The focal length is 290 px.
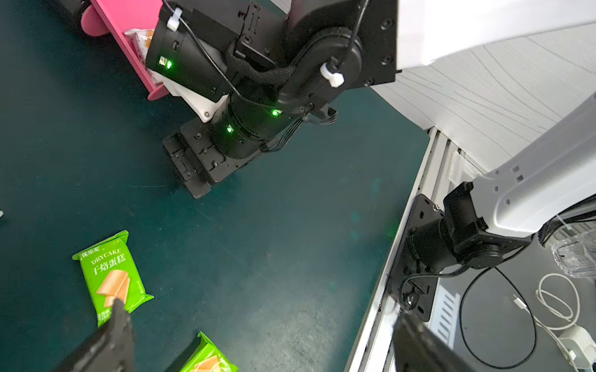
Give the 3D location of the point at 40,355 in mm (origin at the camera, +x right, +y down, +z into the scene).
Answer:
(-221, 136, 232)

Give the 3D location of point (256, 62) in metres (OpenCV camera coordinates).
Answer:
(-0.030, -0.081, 0.194)

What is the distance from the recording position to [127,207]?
12.16 inches

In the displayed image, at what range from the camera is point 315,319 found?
36.4 centimetres

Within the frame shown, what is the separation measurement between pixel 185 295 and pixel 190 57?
0.228 metres

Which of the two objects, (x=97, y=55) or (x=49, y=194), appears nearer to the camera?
(x=49, y=194)

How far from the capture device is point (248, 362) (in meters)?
0.310

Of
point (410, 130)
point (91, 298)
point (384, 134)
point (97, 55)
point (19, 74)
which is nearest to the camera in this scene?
point (91, 298)

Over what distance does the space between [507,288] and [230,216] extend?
1.573ft

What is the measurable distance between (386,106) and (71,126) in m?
0.560

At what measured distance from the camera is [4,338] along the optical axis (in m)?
0.225

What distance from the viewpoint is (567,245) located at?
0.642 meters

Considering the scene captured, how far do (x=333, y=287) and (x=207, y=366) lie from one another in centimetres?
17.9

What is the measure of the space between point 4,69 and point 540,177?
23.57 inches

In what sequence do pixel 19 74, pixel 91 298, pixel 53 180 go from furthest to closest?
pixel 19 74
pixel 53 180
pixel 91 298

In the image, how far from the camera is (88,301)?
262 mm

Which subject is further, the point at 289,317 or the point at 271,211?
the point at 271,211

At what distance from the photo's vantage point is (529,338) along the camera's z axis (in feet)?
1.667

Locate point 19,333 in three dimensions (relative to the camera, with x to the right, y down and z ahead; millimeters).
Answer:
(-241, 120, 230)

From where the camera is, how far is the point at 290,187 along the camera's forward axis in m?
0.425

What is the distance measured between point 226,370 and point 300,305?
0.111 metres

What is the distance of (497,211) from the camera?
1.139ft
